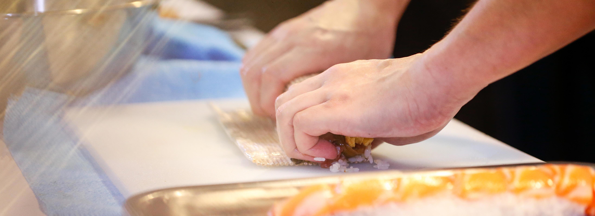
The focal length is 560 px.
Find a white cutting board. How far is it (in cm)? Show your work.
Location: (218, 159)
Edge pixels: (83, 141), (536, 159)
Size in the image = sqrt((536 - 83)**2 + (159 - 141)**2) = 453 px
Real size ~ 38.0 cm
Distance from the camera = focal length * real size / size in the image = 560 * 38.0 / 453 = 47.0 cm
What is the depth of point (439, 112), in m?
0.386
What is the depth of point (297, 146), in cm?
41.8
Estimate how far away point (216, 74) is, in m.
0.664
